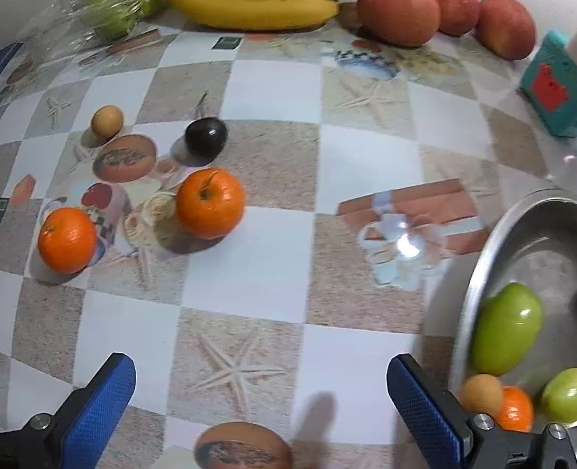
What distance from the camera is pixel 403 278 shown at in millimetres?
162

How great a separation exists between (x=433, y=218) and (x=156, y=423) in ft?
0.654

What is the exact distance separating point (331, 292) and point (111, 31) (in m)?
0.325

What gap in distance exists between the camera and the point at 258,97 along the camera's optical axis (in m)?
0.200

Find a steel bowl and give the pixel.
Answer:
(526, 220)

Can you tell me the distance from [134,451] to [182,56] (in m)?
0.291

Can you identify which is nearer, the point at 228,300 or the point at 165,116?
the point at 228,300

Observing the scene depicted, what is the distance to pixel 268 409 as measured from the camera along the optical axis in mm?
139

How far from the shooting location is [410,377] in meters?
0.090

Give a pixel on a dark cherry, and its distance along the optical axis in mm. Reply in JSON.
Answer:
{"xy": [206, 137], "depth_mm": 171}

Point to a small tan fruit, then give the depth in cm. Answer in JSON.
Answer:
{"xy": [106, 120], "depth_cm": 17.8}

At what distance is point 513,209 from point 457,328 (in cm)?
7.6

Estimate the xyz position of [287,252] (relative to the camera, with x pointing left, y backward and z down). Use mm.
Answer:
(0, -166, 10)

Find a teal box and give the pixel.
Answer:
(562, 92)

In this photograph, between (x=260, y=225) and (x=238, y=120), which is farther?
(x=238, y=120)

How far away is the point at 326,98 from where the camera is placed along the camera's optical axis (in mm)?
200

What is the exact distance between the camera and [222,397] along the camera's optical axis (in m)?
0.140

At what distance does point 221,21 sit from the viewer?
0.221 m

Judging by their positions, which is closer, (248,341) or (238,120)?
(248,341)

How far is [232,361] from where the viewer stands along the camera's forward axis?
14.7cm

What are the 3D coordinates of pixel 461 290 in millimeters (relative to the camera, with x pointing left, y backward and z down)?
(-103, -159, 30)
